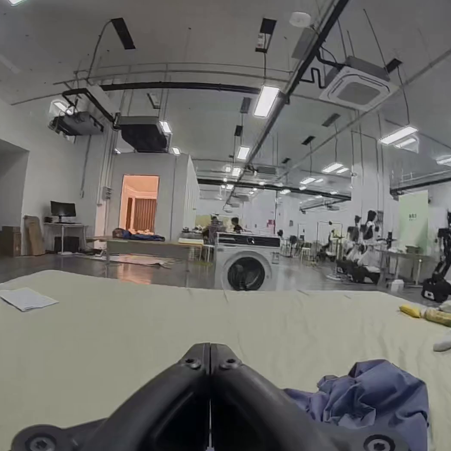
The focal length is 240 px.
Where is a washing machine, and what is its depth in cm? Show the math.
Position in the image: (245, 259)
Edges: (215, 260), (277, 264)
Size in pixels = √((277 - 215)² + (264 - 260)²) = 62 px
Real size ≈ 58.3 cm
Distance = focal length · real size / size in pixels = 240 · 58.3 / 62 = 225.7 cm
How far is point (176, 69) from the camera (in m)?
5.609
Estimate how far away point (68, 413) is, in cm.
26.7
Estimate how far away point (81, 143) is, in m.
6.088
